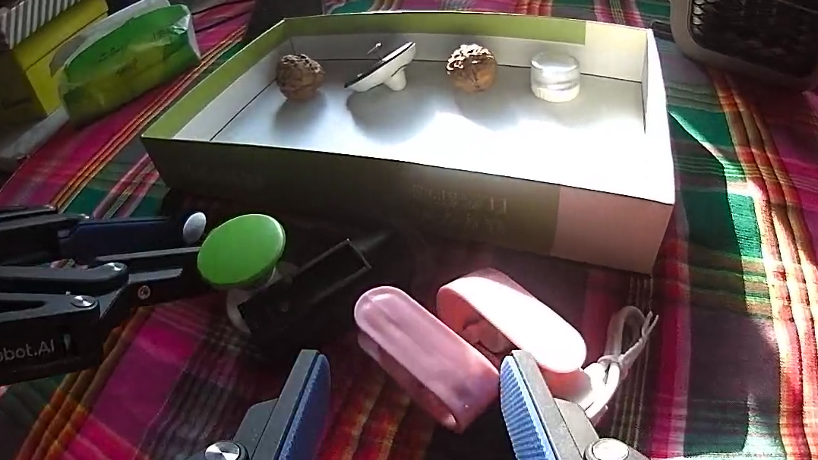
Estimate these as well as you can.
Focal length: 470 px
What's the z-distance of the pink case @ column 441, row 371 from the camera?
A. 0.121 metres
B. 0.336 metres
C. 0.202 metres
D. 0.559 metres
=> A.
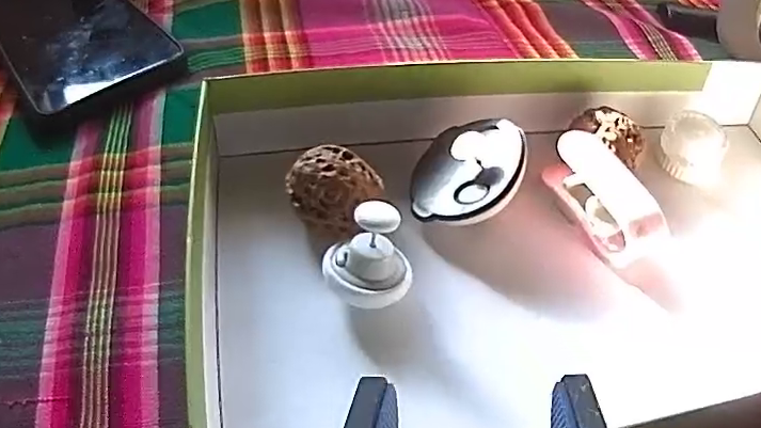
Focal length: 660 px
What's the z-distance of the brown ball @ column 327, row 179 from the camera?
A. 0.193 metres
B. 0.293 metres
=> A.
